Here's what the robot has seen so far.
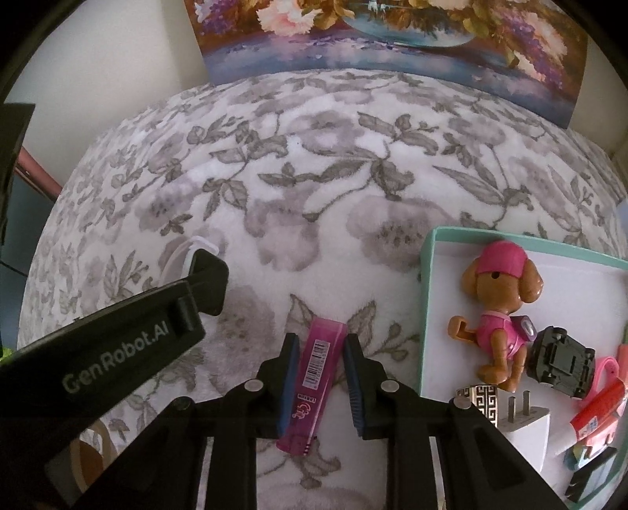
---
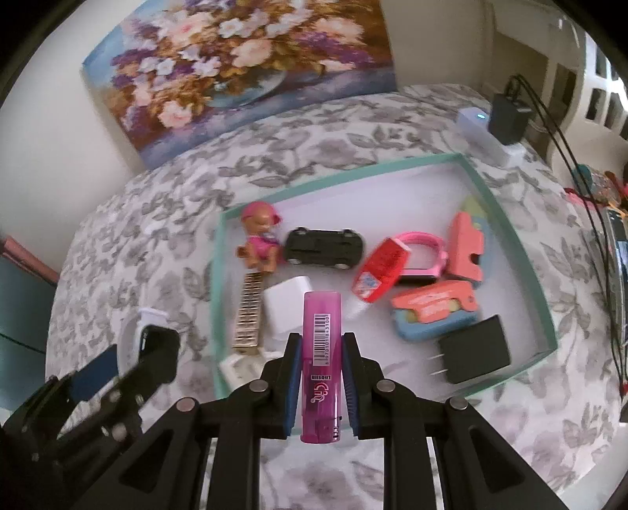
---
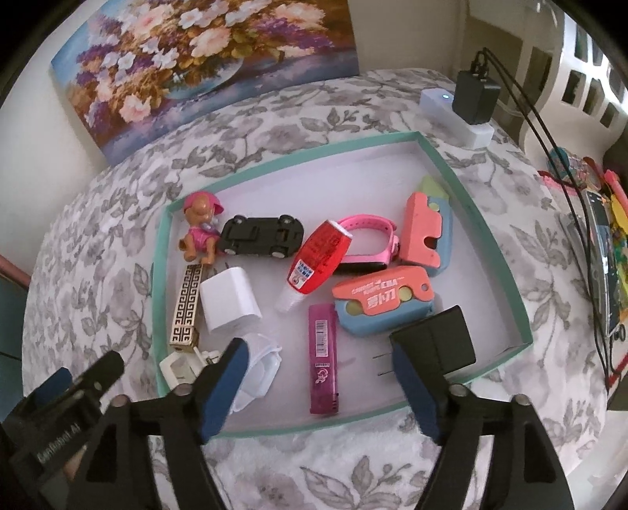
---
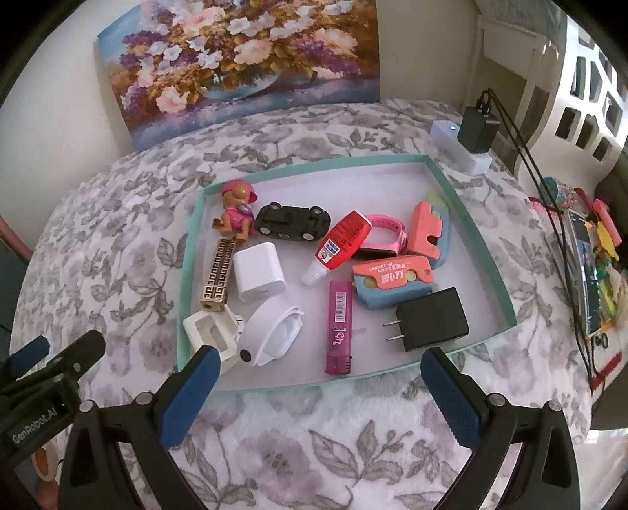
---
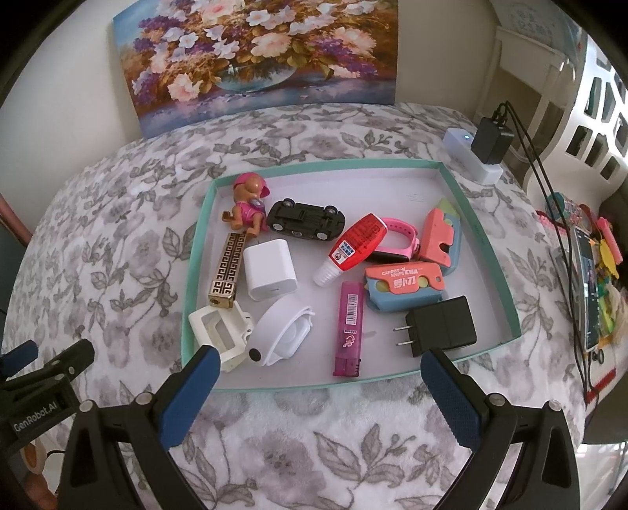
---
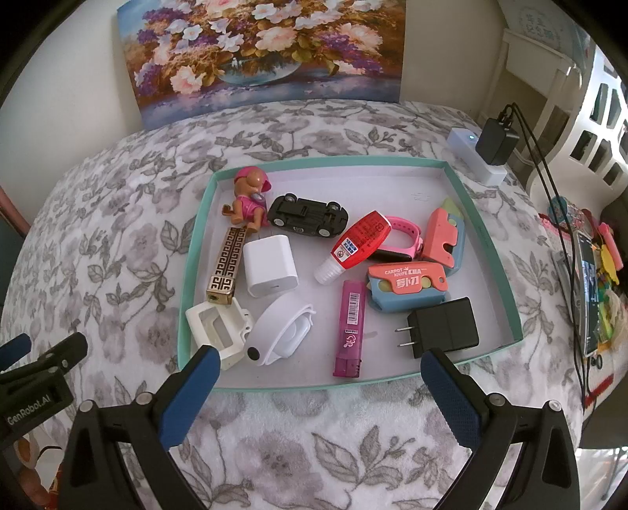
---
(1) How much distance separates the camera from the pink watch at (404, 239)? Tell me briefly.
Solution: The camera is 22.8 centimeters from the pink watch at (404, 239).
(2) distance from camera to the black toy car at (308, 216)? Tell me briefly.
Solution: The camera is 21.5 centimeters from the black toy car at (308, 216).
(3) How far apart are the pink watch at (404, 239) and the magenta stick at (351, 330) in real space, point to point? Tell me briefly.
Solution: Somewhere around 10.9 centimeters.
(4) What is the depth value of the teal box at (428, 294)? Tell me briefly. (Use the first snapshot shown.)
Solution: Close to 10.3 centimeters.
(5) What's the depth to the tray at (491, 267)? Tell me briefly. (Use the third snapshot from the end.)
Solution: 18.8 centimeters or so.
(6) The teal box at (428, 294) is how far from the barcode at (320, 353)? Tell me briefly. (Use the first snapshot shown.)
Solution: The distance is about 6.1 centimeters.
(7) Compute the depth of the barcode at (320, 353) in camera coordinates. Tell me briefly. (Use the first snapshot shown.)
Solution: I'd say 11.9 centimeters.
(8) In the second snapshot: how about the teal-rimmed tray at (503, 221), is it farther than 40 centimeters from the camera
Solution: no
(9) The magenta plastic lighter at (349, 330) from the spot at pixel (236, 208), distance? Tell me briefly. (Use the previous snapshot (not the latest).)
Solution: Best guess: 15.9 centimeters.
